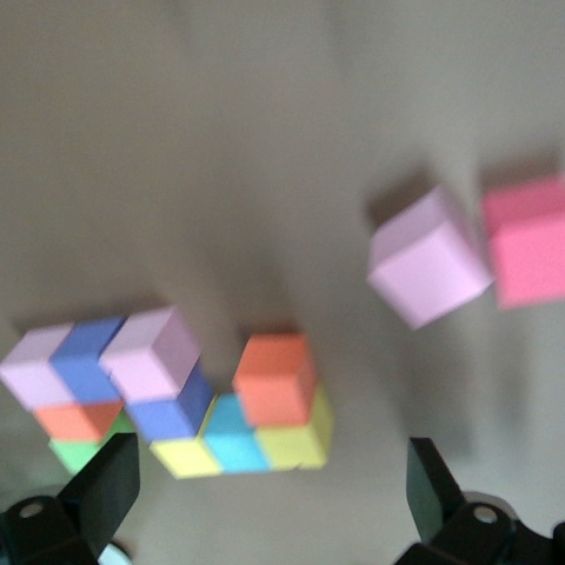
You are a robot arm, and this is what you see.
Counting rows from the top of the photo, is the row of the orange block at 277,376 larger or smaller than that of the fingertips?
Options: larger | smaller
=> smaller
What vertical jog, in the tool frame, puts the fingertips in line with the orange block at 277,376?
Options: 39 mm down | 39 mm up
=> 39 mm down
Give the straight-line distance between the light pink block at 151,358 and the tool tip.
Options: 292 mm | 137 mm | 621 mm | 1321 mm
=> 292 mm
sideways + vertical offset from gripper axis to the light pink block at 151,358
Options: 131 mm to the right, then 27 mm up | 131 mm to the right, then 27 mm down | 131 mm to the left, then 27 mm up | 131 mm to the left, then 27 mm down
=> 131 mm to the left, then 27 mm down
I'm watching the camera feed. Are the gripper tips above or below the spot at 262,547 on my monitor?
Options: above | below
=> above
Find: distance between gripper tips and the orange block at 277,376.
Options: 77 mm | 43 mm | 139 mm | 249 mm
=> 249 mm
